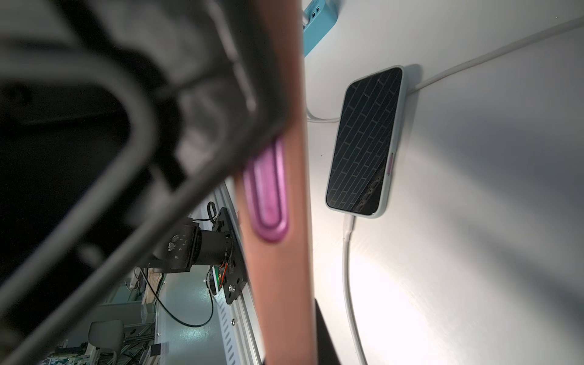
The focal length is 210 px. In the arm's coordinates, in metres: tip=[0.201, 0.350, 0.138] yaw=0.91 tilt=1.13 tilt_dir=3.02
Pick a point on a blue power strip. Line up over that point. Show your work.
Blue power strip: at (321, 15)
Going straight down, the gripper lands at: (405, 299)
Gap right in the picture ≈ -0.036 m
Gap up in the picture ≈ 0.369 m
Picture right, in the arm's axes = (cos(yaw), sin(yaw)) = (cos(0.91), sin(0.91)) = (0.614, 0.790)
Picture up, in the arm's axes = (-sin(yaw), cos(yaw)) = (-0.790, 0.614)
Move = gap right × picture right + gap up × picture up = -0.036 × (0.614, 0.790) + 0.369 × (-0.790, 0.614) = (-0.314, 0.198) m
Goal = tip + move = (0.201, 0.350) + (-0.314, 0.198) = (-0.113, 0.548) m
Length of the move = √((-0.314)² + 0.198²) = 0.371 m
Lined up before moving (within 0.02 m)? 0.371 ≥ 0.02, so no
